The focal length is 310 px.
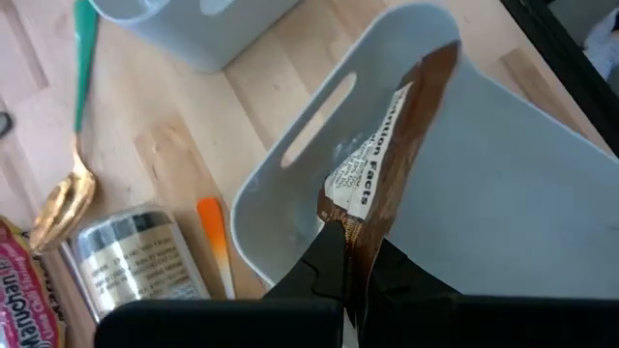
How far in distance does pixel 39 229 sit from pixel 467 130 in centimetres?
28.9

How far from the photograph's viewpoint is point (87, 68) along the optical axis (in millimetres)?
247

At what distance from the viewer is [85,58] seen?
0.248m

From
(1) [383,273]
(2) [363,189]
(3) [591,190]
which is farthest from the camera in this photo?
(3) [591,190]

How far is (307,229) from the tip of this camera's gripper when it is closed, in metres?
0.092

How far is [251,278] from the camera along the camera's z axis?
21.4 centimetres

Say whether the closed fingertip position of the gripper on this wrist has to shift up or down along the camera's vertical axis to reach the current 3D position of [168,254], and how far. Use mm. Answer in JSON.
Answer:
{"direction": "down", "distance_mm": 27}

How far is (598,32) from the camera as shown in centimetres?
19.3

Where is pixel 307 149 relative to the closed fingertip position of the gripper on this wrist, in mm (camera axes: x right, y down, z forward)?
(-13, -33, 53)

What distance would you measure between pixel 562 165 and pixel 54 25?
14.82 inches

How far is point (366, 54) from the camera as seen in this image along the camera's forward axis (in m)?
0.142

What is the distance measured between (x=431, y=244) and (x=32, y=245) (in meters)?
0.264

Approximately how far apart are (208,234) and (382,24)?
17.0cm

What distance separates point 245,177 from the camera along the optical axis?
0.220 m

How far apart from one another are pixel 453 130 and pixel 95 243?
8.71 inches

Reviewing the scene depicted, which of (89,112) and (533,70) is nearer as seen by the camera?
(533,70)

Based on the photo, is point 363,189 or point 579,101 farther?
point 579,101

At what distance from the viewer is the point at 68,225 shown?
0.211 m

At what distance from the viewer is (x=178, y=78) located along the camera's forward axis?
0.235 meters

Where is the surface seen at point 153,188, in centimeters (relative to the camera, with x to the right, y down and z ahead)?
(-11.7, 0.9, 23.0)

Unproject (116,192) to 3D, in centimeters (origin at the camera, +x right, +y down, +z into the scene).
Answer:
(-14.7, 1.2, 23.4)

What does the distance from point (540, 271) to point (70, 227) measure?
0.304 m

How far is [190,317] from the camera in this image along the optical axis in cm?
3.5

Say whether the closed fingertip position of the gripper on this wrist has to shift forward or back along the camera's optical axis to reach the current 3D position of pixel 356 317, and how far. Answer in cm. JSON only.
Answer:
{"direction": "back", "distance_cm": 2.7}

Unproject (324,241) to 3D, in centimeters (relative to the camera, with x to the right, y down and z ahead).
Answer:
(0.3, 1.8, 8.5)

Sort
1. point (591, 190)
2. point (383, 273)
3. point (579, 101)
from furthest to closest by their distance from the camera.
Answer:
point (579, 101) → point (591, 190) → point (383, 273)

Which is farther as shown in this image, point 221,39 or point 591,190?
point 221,39
